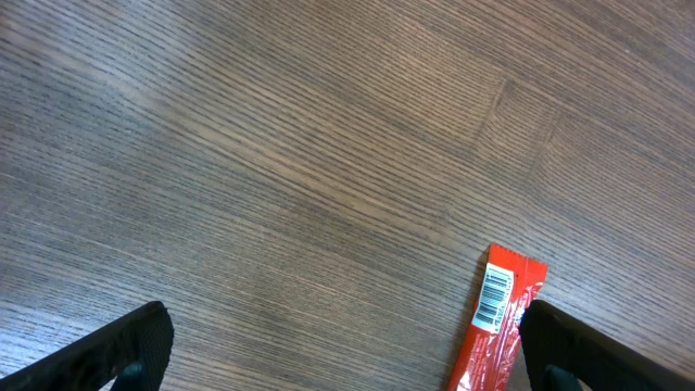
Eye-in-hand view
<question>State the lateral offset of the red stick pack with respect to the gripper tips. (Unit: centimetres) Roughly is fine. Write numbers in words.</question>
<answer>right: nine centimetres</answer>
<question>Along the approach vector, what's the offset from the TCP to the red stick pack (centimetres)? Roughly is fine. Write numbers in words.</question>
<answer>eight centimetres</answer>
